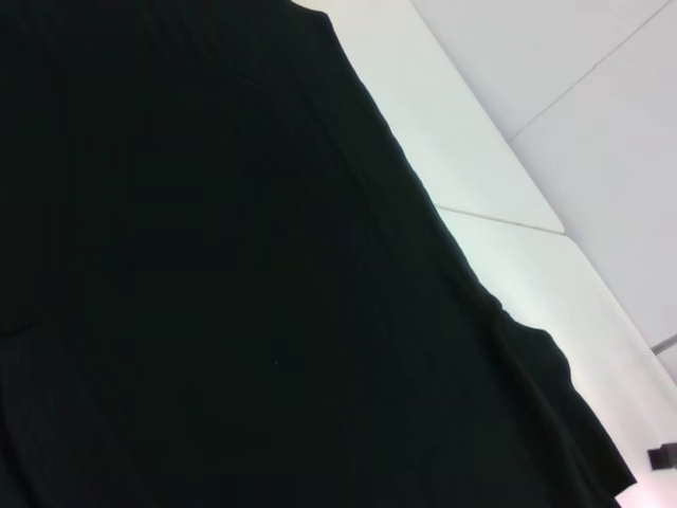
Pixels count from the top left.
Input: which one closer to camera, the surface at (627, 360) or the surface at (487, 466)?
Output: The surface at (487, 466).
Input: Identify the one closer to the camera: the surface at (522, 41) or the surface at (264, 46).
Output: The surface at (264, 46).
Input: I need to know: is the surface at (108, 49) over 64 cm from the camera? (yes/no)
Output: No.
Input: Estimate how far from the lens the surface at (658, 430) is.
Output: About 70.9 cm.
